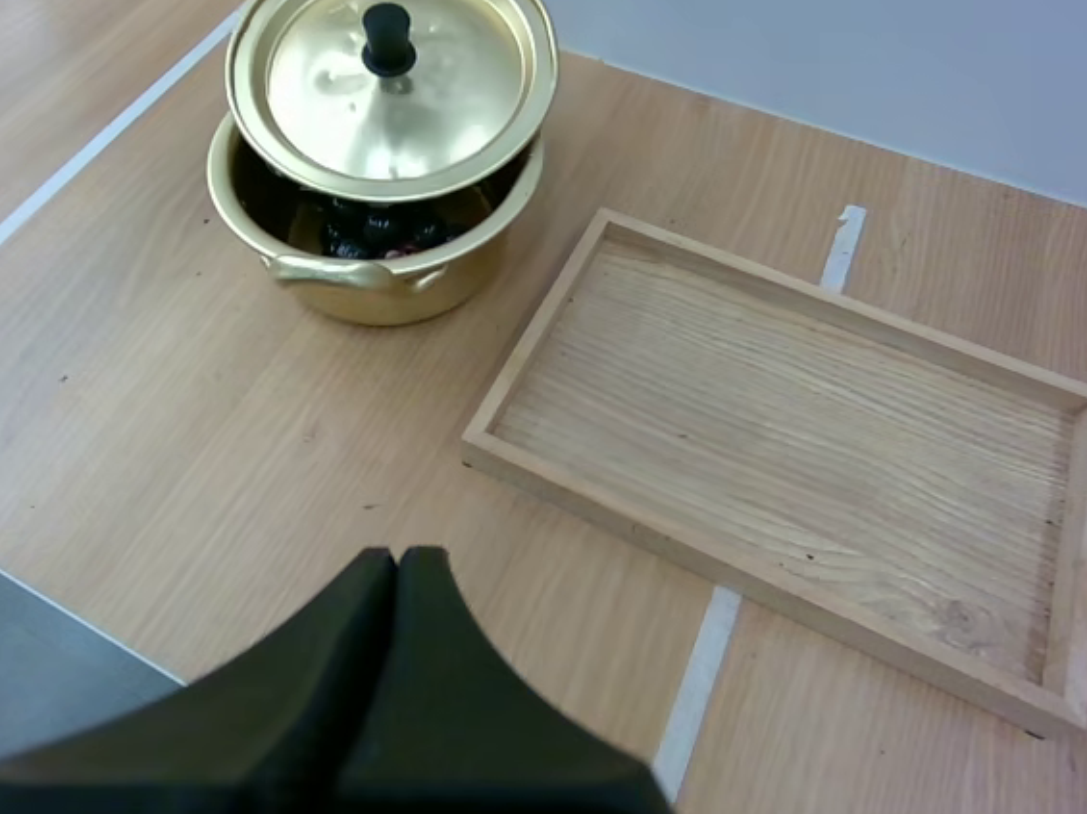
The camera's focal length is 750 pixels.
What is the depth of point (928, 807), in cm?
28.0
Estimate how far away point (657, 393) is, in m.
0.367
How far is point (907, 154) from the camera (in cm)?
46.1
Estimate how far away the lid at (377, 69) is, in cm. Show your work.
Physical size ≈ 16.1 cm
Endpoints: (227, 69), (556, 69)
Size in pixels = 556 - 227 = 329 px
Depth = focal length * physical size / size in pixels = 750 * 16.1 / 329 = 36.7 cm
